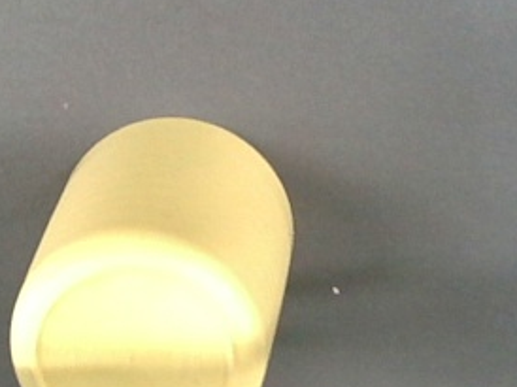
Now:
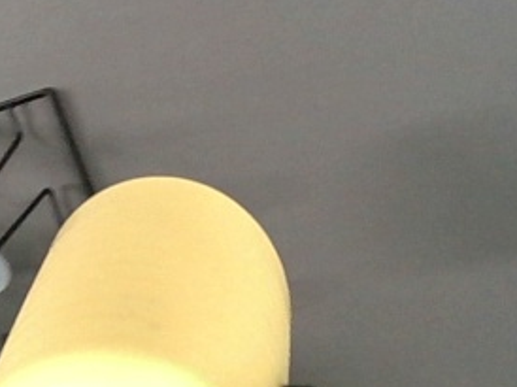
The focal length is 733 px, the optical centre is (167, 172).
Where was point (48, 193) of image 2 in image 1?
out of view
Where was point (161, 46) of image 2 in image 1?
out of view
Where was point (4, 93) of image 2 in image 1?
out of view
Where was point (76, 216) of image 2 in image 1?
moved
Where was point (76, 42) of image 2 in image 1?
out of view
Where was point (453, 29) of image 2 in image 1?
out of view
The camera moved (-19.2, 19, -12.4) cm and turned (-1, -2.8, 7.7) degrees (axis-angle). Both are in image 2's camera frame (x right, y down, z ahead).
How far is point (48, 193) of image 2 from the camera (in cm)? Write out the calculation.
Match in image 1: out of view, so can't triangulate
Depth by eye ≈ 44.0 cm
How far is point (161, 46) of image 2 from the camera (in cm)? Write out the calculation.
Match in image 1: out of view, so can't triangulate
Depth by eye ≈ 41.1 cm
